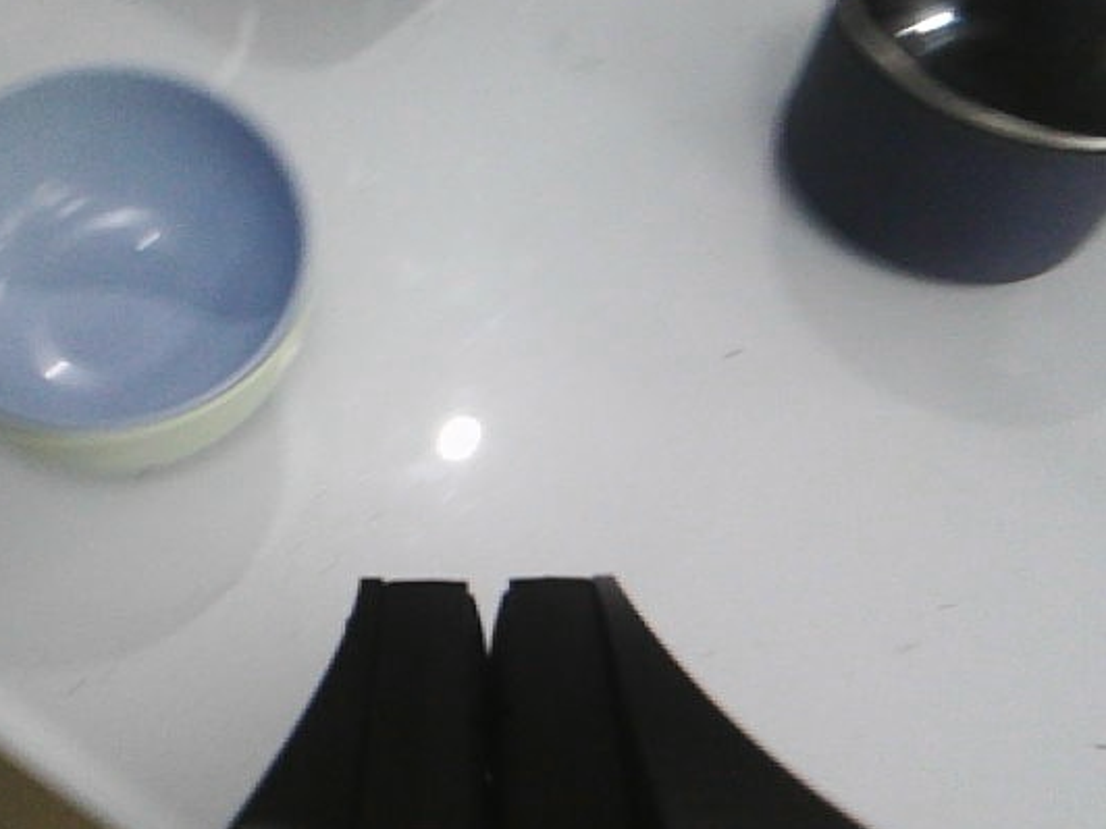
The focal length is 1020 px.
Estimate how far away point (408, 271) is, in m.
0.453
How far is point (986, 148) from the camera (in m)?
0.413
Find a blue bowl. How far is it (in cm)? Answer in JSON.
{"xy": [98, 239], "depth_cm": 39.9}
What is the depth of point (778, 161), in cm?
51.4
